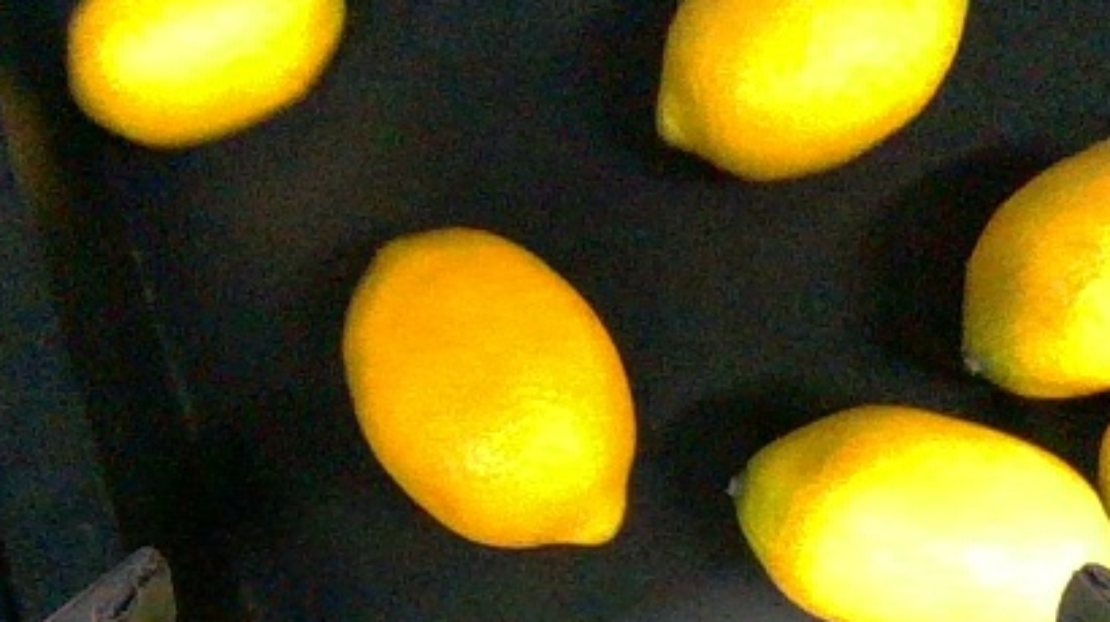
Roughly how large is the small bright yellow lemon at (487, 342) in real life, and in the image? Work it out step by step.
Real size ~ 7.7 cm
Opposite edges: (484, 232), (495, 546)
Size in pixels = sqrt((495 - 484)**2 + (546 - 232)**2) = 314 px
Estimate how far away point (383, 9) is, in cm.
33.9
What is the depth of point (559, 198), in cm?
30.8
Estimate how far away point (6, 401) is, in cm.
23.9
